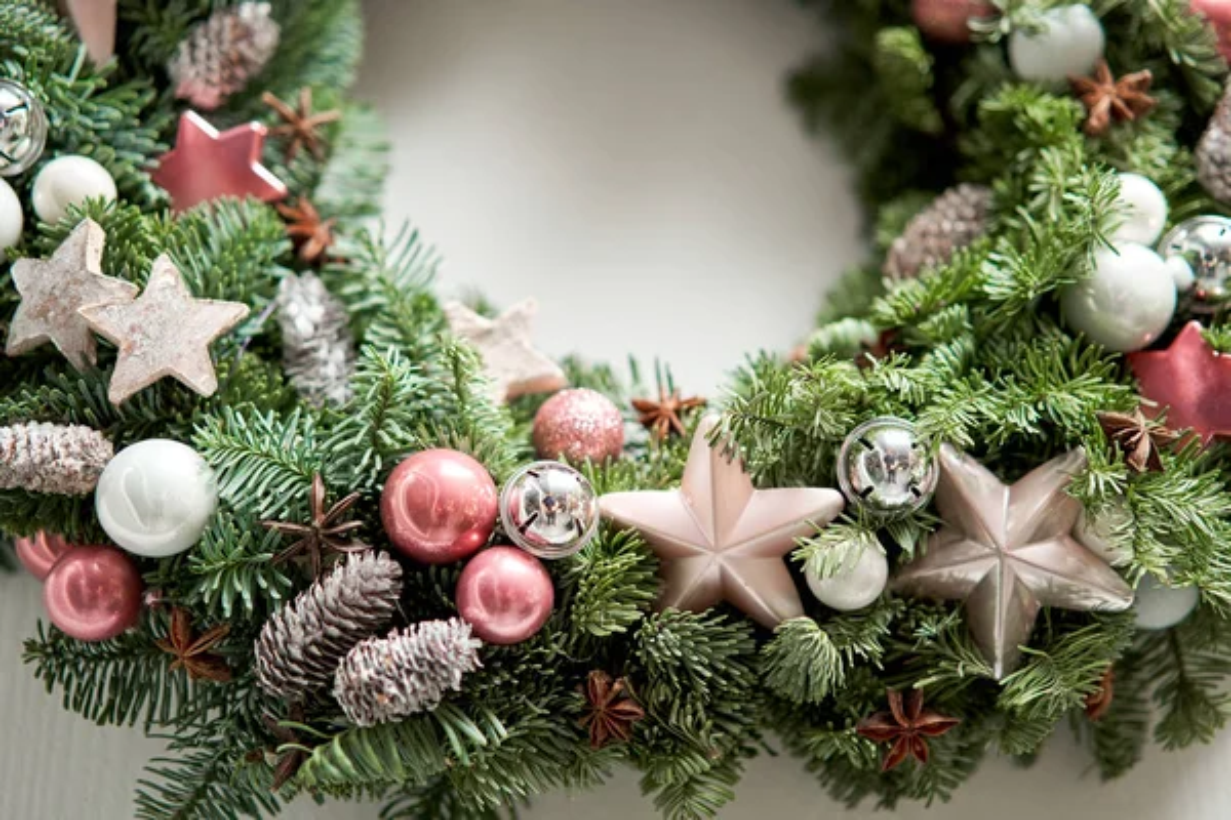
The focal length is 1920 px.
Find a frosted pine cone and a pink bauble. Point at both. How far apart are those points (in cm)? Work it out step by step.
Frosted pine cone: at (405, 671), depth ≈ 61.1 cm
Pink bauble: at (440, 507), depth ≈ 63.2 cm
Gap across the image ≈ 5.2 cm
Depth gap = 63.2 - 61.1 = 2.1 cm
Total distance = √(gap across the image² + depth gap²) = √(5.2² + 2.1²) = 5.6 cm
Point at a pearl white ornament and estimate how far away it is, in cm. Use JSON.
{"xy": [156, 499], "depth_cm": 63.8}
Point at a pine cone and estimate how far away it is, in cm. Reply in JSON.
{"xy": [327, 624], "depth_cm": 62.1}
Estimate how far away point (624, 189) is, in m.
0.826
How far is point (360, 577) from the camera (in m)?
0.620
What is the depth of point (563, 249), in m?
0.814
